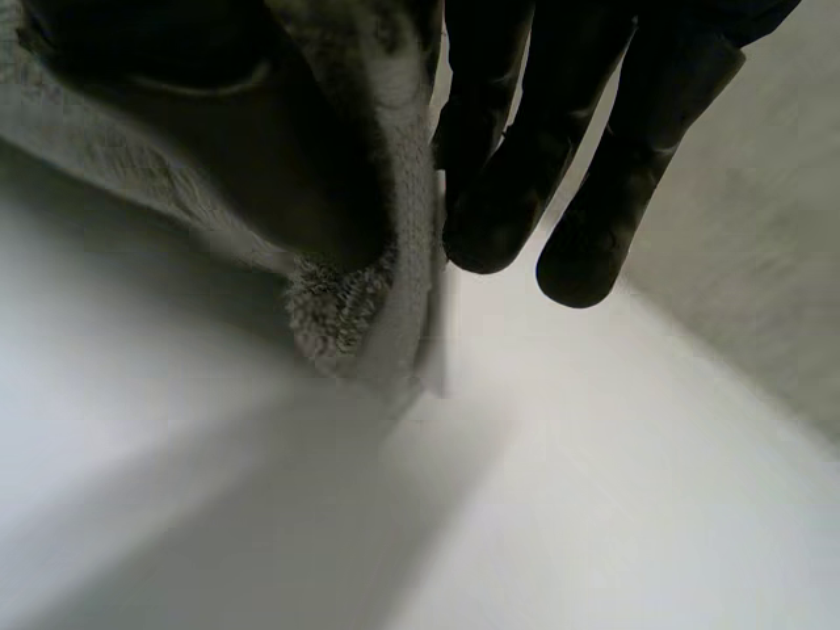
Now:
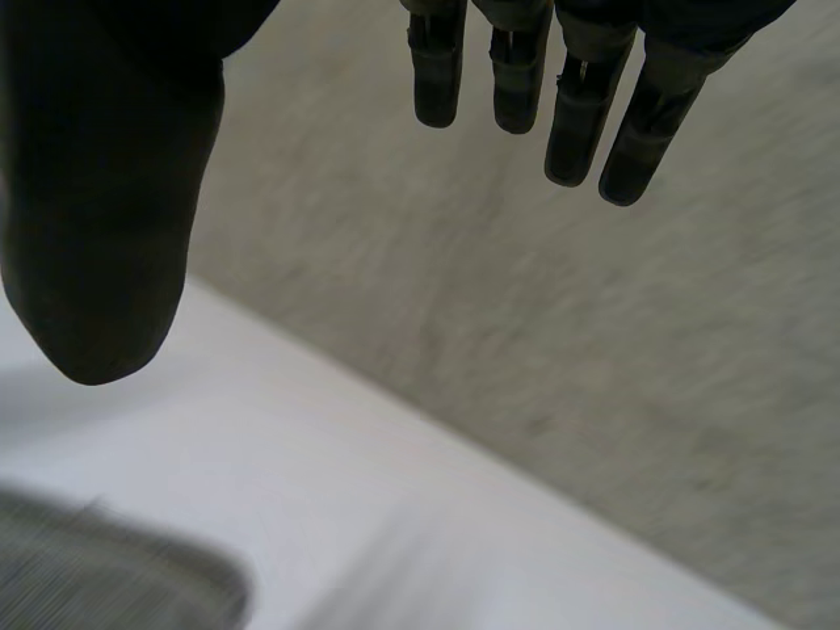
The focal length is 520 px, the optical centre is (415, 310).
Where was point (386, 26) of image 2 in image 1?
out of view
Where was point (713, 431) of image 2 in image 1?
out of view
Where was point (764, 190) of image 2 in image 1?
out of view
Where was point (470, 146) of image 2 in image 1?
out of view
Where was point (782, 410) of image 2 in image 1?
out of view
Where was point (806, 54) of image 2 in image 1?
out of view
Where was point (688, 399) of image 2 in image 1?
out of view
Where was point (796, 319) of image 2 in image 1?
out of view
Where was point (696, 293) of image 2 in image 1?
out of view
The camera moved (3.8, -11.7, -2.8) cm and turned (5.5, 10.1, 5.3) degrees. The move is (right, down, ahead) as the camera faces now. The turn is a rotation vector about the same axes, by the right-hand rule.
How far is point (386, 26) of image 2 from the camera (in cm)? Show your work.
In image 1: out of view, so can't triangulate
Depth ≈ 65.6 cm
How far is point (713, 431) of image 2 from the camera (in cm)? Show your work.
In image 1: out of view, so can't triangulate
Depth ≈ 62.1 cm
